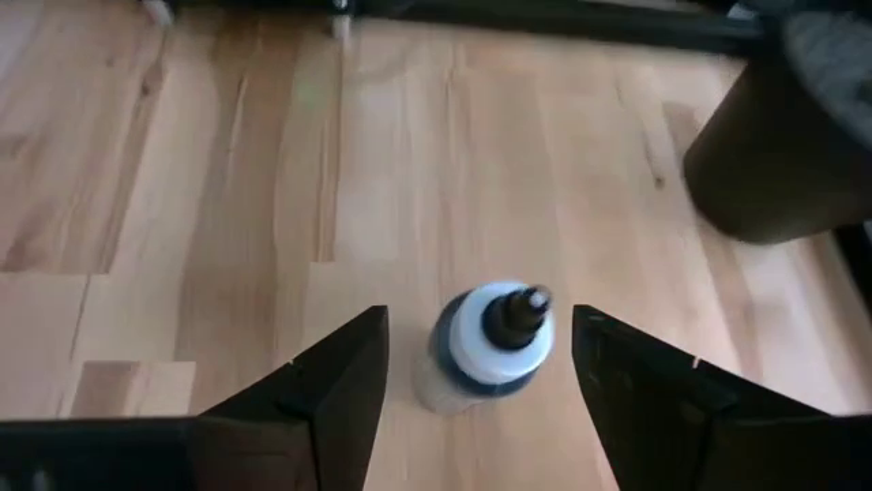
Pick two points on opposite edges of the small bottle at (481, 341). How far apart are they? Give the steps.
True span ≈ 3.2 cm
Opposite edges: (465, 293), (501, 396)
Span in pixels = √((501 - 465)² + (396 - 293)²) = 109 px
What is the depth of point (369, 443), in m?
0.089
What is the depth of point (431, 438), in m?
0.194
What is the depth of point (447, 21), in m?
0.297
